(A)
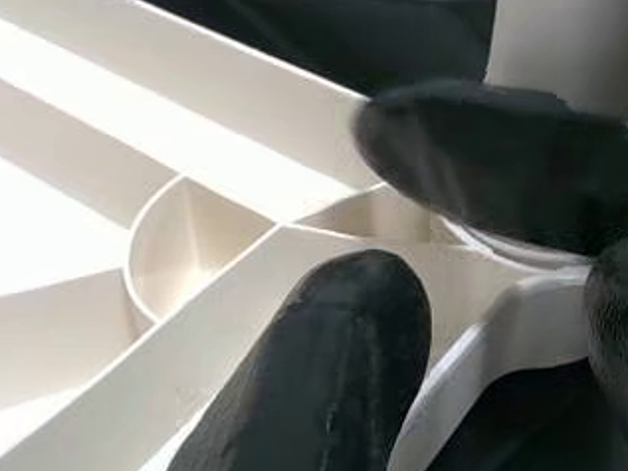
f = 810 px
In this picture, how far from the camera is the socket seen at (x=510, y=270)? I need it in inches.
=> The camera's distance to the socket seen at (x=510, y=270) comes out to 6.6 inches.
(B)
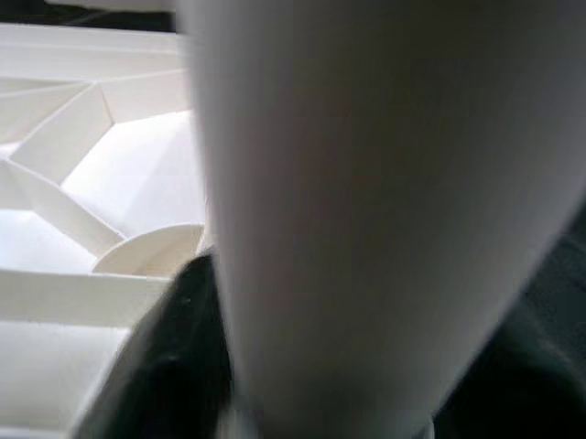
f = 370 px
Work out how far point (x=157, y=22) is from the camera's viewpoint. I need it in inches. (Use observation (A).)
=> Along the camera's viewing axis, point (x=157, y=22) is 10.0 inches out.
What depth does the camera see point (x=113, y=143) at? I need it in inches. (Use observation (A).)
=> The camera's distance to point (x=113, y=143) comes out to 9.0 inches.
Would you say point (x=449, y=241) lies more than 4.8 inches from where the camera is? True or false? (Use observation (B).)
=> False.
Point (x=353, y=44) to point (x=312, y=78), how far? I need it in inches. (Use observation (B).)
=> Point (x=353, y=44) and point (x=312, y=78) sit about 0.2 inches from each other.
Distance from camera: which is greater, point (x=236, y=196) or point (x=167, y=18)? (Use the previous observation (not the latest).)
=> For point (x=236, y=196) versus point (x=167, y=18), the deeper object is point (x=167, y=18).
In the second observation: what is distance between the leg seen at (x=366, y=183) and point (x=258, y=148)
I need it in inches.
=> The direct distance between the leg seen at (x=366, y=183) and point (x=258, y=148) works out to 0.6 inches.
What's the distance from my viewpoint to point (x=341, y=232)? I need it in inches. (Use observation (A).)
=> The distance from the camera to point (x=341, y=232) is 7.3 inches.
